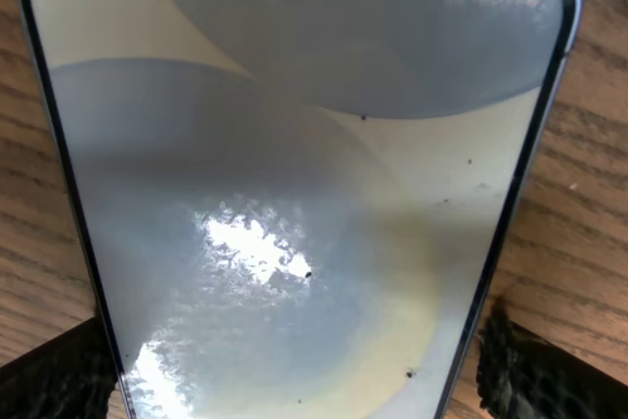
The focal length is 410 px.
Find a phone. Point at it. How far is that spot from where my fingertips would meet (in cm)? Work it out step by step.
Where the fingertips would meet: at (299, 338), depth ~ 9.5 cm
Phone: at (302, 193), depth ~ 7.5 cm
Forward = object depth - fingertip depth = 7.5 - 9.5 = -2.0 cm
Right of the fingertips ~ 0.1 cm
Down from the fingertips ~ -3.4 cm
Distance = sqrt(forward**2 + right**2 + down**2) = sqrt((-2.0)**2 + 0.1**2 + (-3.4)**2) = 3.9 cm
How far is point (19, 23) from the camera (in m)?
0.063
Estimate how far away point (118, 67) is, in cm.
6.5
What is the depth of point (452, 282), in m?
0.085
